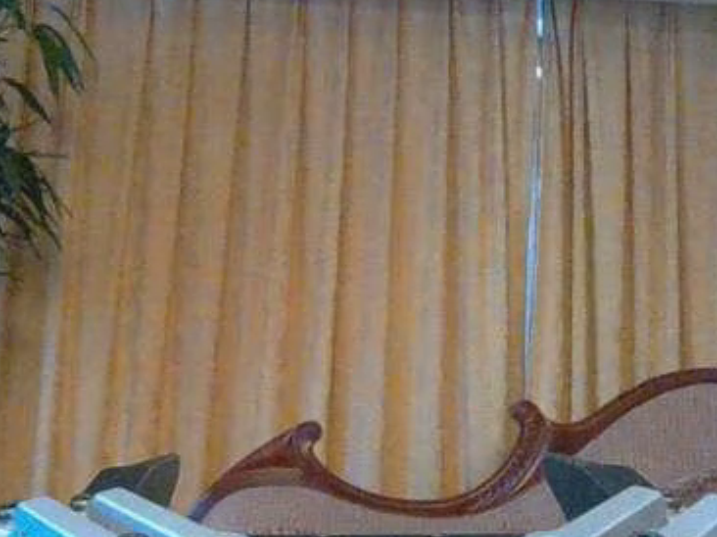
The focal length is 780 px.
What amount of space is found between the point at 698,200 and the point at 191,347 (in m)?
1.77

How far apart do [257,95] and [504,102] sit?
82.6cm

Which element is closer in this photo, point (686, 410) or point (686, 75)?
point (686, 410)

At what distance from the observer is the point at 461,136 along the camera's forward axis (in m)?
2.60

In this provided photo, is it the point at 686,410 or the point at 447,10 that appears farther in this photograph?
the point at 447,10

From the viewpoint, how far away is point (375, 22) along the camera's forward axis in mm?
2634

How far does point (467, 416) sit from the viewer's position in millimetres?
2458

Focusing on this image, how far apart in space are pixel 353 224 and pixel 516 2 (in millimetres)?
953

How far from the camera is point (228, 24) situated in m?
2.60

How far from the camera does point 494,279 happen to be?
8.280 feet

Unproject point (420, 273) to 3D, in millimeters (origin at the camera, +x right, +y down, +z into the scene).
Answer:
(198, 18, 2527)

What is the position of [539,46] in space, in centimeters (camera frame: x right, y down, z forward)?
(61.3, -75.5, 266.7)

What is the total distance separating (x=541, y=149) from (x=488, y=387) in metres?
0.81

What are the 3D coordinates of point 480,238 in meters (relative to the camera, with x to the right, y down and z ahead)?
(0.397, -0.098, 2.546)

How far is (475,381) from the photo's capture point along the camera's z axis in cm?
247.3

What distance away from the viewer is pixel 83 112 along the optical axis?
2517mm

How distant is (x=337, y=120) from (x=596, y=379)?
120.3 cm

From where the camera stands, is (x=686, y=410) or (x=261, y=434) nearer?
(x=686, y=410)

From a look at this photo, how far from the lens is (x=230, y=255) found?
8.193 feet

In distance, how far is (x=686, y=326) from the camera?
8.551 feet

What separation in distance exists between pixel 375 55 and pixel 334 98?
206mm
